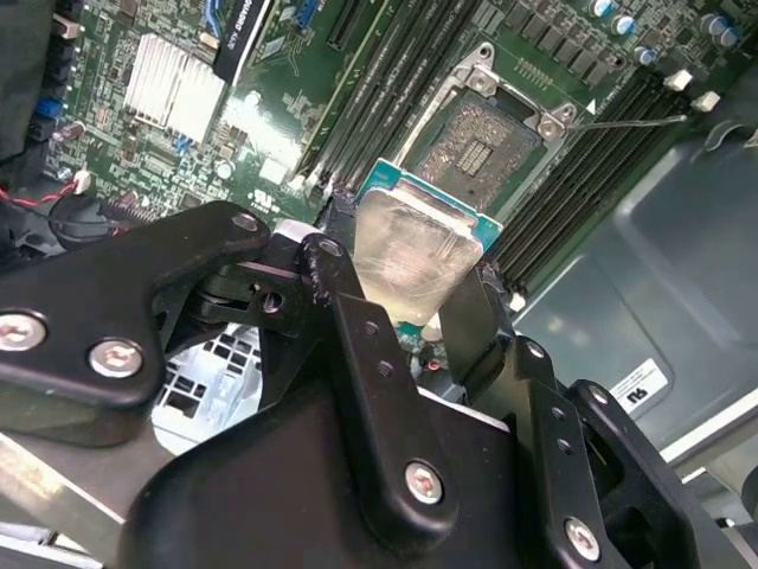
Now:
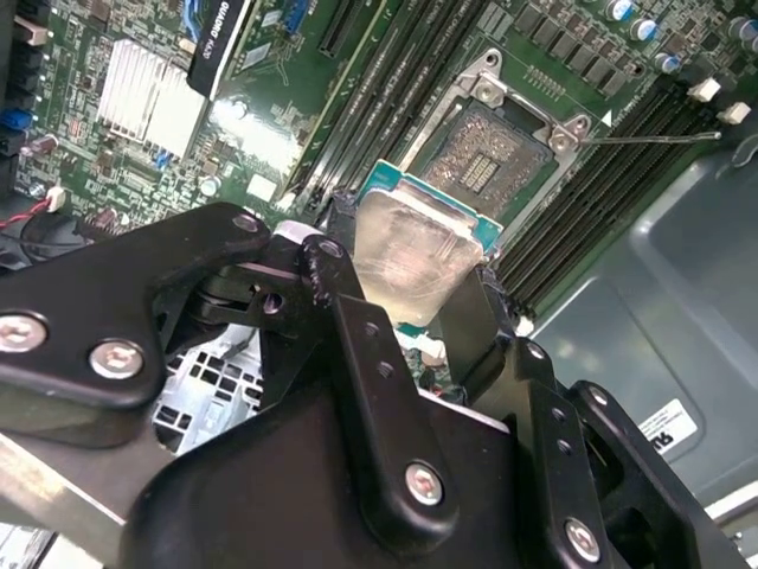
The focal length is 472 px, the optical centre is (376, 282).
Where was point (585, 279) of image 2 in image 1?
[573, 257]
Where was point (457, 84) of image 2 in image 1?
[453, 75]
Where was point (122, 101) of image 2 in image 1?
[146, 90]
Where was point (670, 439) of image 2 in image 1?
[645, 393]
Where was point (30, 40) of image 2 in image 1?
[64, 34]
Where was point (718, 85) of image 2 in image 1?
[690, 76]
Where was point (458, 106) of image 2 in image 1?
[455, 95]
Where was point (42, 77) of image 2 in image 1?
[73, 68]
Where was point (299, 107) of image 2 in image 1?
[308, 96]
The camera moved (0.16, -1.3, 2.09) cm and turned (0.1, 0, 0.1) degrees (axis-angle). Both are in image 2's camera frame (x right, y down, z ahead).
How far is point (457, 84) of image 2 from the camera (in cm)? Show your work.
In image 1: (453, 75)
Lens distortion: small
Corrected for the turn = (453, 75) rotated by (-0.1, 0, -0.1) degrees = (453, 76)
Parallax in y = 76 - 84 = -8 px, too small to triangulate
Depth by eye: about 21.8 cm
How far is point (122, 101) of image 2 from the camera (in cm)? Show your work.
In image 1: (146, 90)
Lens distortion: small
Corrected for the turn = (146, 90) rotated by (-0.1, 0, -0.1) degrees = (146, 91)
Parallax in x = 146 - 122 = 24 px
Pixels from centre = 146 - 376 = -230 px
Depth = (focal length * move right - pixels from centre * move ahead) / parallax = (472 * 0.16 - (-230) * 2.09) / 24 = (75.52 - (-480.7)) / 24 = 556.22 / 24 = 23.2 cm
